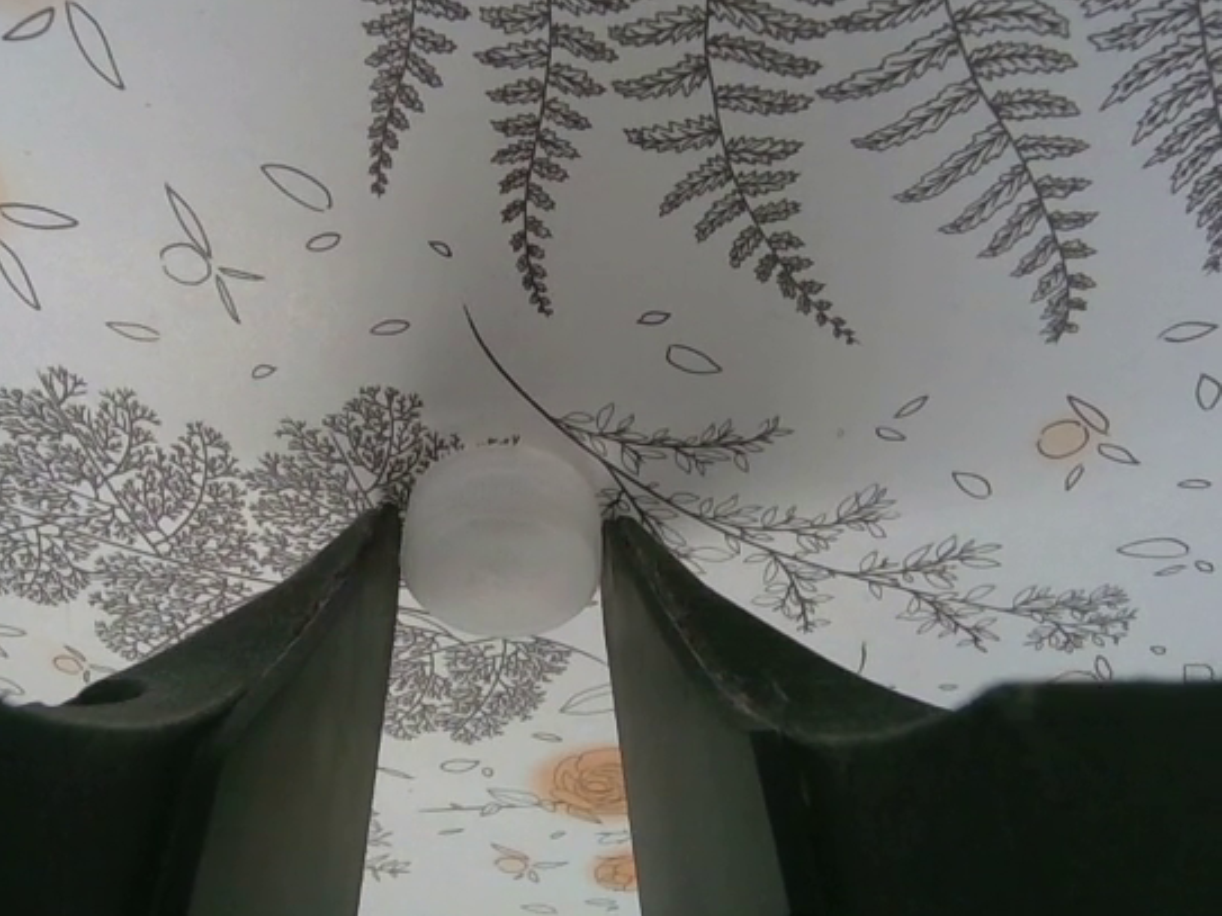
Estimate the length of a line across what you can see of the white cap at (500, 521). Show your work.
True size ≈ 3.1 cm
Edge pixels: (500, 446), (500, 638)
Size in pixels = 638 − 446 = 192 px
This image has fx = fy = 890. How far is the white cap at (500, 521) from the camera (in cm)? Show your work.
Depth = focal length × true size ÷ size in pixels = 890 × 3.1 ÷ 192 = 14.4 cm
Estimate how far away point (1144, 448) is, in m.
0.134
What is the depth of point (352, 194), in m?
0.116
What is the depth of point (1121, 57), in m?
0.101
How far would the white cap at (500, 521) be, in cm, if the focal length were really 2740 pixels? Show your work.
Depth = focal length × true size ÷ size in pixels = 2740 × 3.1 ÷ 192 = 44.2 cm
